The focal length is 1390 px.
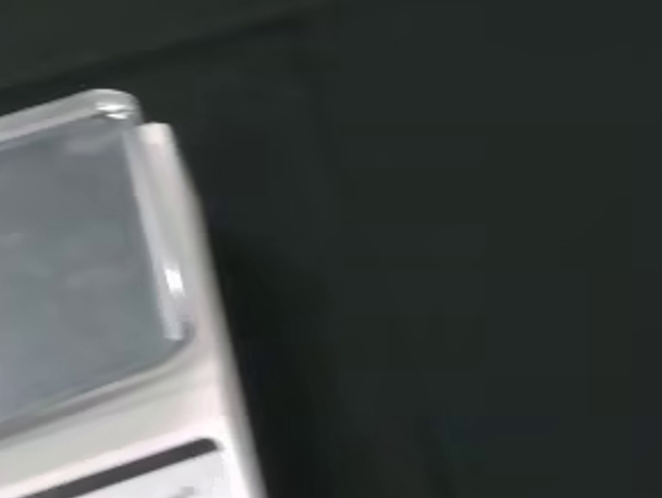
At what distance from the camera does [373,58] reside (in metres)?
0.707

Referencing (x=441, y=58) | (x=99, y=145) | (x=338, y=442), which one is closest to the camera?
(x=338, y=442)

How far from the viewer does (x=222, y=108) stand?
2.295 feet

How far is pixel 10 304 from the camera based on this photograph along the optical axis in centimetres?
54.2

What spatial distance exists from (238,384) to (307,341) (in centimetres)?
5.9

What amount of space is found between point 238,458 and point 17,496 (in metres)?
0.076

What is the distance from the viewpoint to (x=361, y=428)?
549mm

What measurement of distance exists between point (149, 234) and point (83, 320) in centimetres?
4.4

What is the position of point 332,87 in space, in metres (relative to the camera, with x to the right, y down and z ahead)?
(0.001, -0.080, 0.696)

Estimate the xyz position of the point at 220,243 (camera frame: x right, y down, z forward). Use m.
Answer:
(-0.049, -0.003, 0.634)

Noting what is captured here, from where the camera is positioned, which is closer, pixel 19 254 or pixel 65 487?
pixel 65 487

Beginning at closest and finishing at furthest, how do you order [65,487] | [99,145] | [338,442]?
[65,487], [338,442], [99,145]

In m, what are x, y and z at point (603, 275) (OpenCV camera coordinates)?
(0.115, 0.011, 0.579)

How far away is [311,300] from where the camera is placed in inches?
23.63

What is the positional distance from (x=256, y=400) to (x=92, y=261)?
0.085 metres

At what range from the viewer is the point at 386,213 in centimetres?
62.9

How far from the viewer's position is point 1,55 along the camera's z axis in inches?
29.97

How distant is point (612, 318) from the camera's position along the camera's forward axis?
0.562 meters

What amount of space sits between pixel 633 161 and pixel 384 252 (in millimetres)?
121

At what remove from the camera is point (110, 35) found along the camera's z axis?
0.758 m

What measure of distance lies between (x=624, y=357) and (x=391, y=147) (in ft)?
0.553

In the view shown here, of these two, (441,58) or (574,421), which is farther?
(441,58)

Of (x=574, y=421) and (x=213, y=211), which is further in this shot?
(x=213, y=211)
